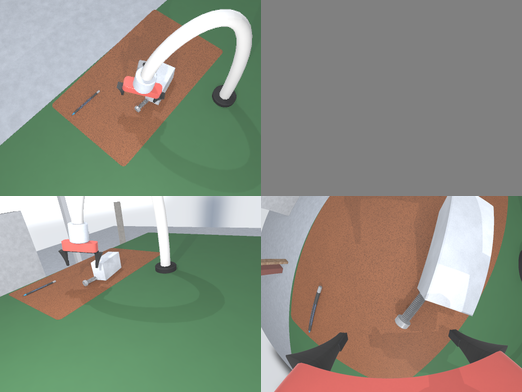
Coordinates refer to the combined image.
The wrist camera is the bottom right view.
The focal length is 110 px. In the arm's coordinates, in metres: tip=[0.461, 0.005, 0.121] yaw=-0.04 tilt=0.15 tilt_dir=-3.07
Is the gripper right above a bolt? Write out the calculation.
Bolt: pixel (409, 312)
Going straight down, the gripper lands at: (403, 311)
Offset right in the picture ≈ 0.010 m
Offset up in the picture ≈ 0.005 m
Picture right, in the arm's axes = (cos(yaw), sin(yaw)) = (cos(-0.04), sin(-0.04)) = (0.999, -0.040)
Picture up, in the arm's axes = (-sin(yaw), cos(yaw)) = (0.040, 0.999)
Move = offset right × picture right + offset up × picture up = 0.010 × (0.999, -0.040) + 0.005 × (0.040, 0.999) = (0.010, 0.005) m
Goal = tip + move = (0.461, 0.005) + (0.010, 0.005) = (0.471, 0.010) m
Length of the move = √(0.010² + 0.005²) = 0.011 m
Lined up (within 0.02 m)? 0.011 < 0.02, so yes
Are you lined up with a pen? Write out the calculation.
Pen: pixel (314, 307)
Going straight down, the gripper lands at: (403, 311)
Offset right in the picture ≈ -0.190 m
Offset up in the picture ≈ -0.006 m, ignoring height (the point only appears above the landing spot because of the viewpoint)
Picture right, in the arm's axes = (cos(yaw), sin(yaw)) = (cos(-0.04), sin(-0.04)) = (0.999, -0.040)
Picture up, in the arm's axes = (-sin(yaw), cos(yaw)) = (0.040, 0.999)
Move = offset right × picture right + offset up × picture up = -0.190 × (0.999, -0.040) + (-0.006) × (0.040, 0.999) = (-0.190, 0.002) m
Goal = tip + move = (0.461, 0.005) + (-0.190, 0.002) = (0.271, 0.007) m
Length of the move = √((-0.190)² + 0.002²) = 0.190 m
Lined up (within 0.02 m)? 0.190 ≥ 0.02, so no
